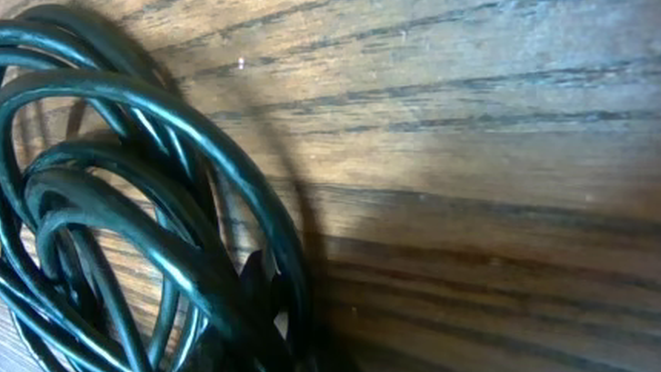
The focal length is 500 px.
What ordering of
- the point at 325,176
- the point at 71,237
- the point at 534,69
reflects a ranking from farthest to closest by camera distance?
the point at 71,237, the point at 325,176, the point at 534,69

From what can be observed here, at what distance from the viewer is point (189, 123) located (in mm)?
79

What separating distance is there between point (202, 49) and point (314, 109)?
0.03 meters

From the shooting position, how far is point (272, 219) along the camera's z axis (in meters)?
0.08

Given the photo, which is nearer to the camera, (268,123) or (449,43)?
(449,43)

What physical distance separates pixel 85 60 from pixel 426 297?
0.08 metres

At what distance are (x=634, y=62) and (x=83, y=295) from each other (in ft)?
0.43

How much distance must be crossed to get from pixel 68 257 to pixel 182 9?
0.08m

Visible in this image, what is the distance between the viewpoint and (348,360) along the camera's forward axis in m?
0.08

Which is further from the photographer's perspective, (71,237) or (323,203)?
(71,237)

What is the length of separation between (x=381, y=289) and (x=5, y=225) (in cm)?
10.1

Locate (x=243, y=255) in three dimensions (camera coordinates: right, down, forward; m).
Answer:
(-0.017, 0.014, 0.099)

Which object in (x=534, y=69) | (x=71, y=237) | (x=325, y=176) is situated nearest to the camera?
(x=534, y=69)

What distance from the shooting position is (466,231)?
73mm

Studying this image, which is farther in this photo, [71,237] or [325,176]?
[71,237]

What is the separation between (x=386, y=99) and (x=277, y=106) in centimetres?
2.0

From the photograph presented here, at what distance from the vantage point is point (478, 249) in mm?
73

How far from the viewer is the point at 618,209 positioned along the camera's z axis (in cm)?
6.2

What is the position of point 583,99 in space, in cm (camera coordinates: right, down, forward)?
(2.9, -1.0, 5.9)

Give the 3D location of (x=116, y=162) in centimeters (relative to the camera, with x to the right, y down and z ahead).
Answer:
(-4.1, -0.5, 9.2)

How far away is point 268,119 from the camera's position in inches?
3.32

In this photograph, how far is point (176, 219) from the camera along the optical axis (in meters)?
0.09

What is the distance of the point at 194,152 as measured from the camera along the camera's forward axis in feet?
0.30
